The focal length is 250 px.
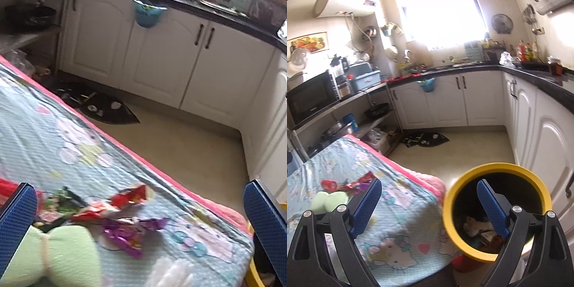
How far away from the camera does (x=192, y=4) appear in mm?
1240

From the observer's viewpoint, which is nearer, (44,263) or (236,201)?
(44,263)

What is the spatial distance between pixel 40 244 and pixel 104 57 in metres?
1.42

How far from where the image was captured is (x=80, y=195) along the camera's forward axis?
0.33 metres

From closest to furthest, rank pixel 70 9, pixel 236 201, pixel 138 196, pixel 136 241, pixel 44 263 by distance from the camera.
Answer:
pixel 44 263 < pixel 136 241 < pixel 138 196 < pixel 236 201 < pixel 70 9

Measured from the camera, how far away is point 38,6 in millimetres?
1300

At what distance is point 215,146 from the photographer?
1537mm

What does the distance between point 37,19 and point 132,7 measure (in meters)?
0.53

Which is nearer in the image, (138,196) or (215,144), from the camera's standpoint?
(138,196)

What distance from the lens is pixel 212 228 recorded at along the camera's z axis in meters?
0.35

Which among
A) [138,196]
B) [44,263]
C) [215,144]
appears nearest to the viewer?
[44,263]

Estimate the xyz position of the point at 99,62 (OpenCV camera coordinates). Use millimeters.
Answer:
(-279, -505, 1517)

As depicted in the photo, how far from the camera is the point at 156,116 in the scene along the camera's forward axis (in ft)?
5.37

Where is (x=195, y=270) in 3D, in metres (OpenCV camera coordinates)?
(0.064, 0.160, 0.286)

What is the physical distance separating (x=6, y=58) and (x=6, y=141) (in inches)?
35.20

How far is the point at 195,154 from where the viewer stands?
144.3cm

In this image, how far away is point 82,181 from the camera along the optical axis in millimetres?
351

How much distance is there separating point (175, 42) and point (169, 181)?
1.14 meters

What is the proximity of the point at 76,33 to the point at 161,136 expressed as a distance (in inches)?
32.35

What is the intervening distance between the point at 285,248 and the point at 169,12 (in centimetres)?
140.0

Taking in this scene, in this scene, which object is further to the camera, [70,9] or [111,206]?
[70,9]

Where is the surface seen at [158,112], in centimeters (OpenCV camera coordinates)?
(9.7, -20.0, 164.4)

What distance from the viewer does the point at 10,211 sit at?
8.5 centimetres
